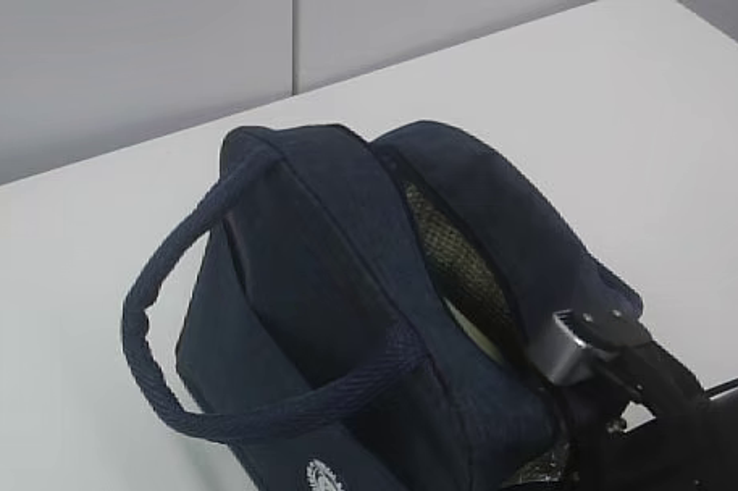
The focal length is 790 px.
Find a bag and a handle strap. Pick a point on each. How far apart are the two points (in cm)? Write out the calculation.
Bag: at (328, 359), depth ≈ 32.1 cm
Handle strap: at (296, 415), depth ≈ 29.0 cm
Offset in the image plane ≈ 2.3 cm
Depth offset = 32.1 - 29.0 = 3.1 cm
Total distance = √(offset in the image plane² + depth offset²) = √(2.3² + 3.1²) = 3.9 cm
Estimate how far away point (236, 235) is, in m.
0.340
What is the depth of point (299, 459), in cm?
36.5
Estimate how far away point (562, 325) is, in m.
0.321
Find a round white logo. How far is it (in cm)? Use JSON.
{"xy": [325, 485], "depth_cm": 35.6}
